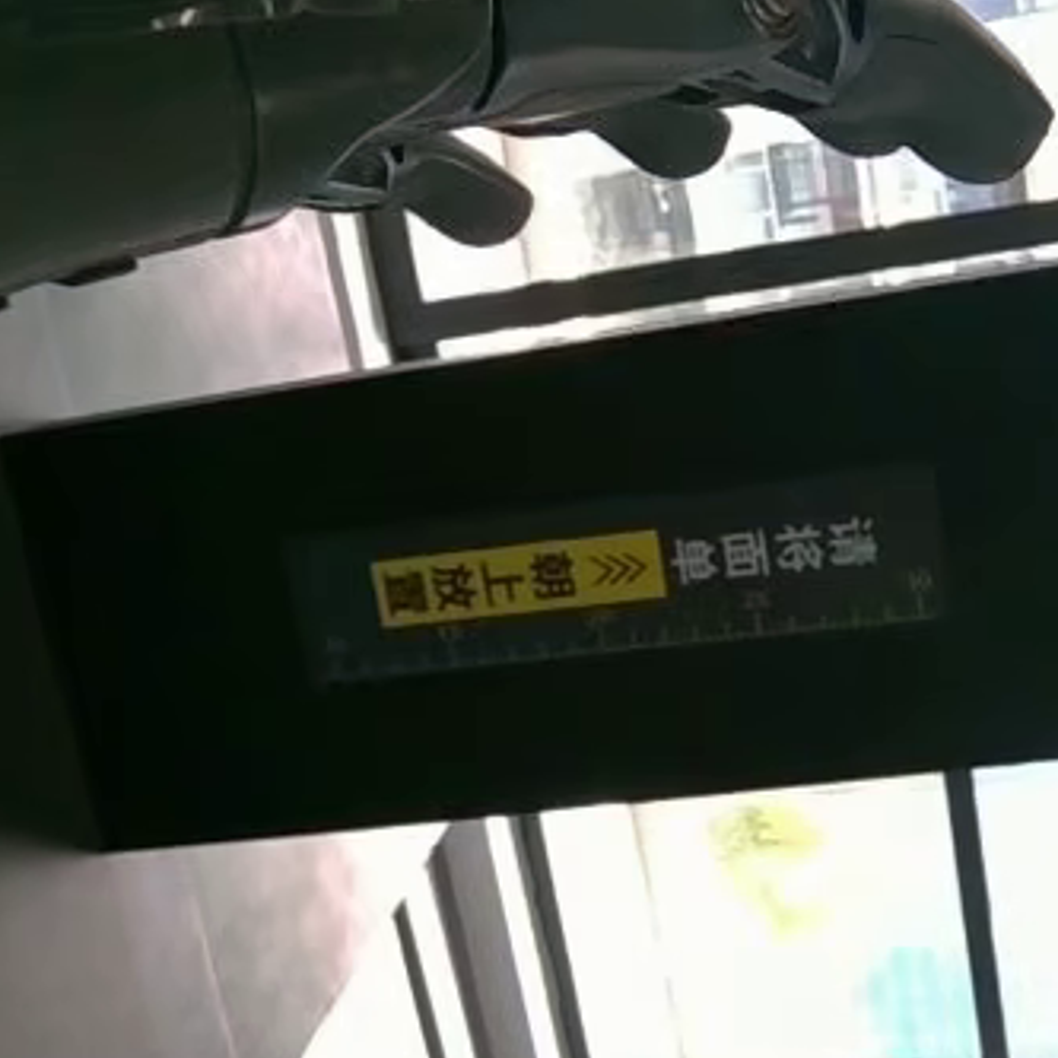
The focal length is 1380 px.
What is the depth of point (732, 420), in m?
0.367
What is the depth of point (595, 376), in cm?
37.0
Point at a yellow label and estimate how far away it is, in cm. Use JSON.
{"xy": [570, 573], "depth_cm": 38.1}
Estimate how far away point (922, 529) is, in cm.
36.4
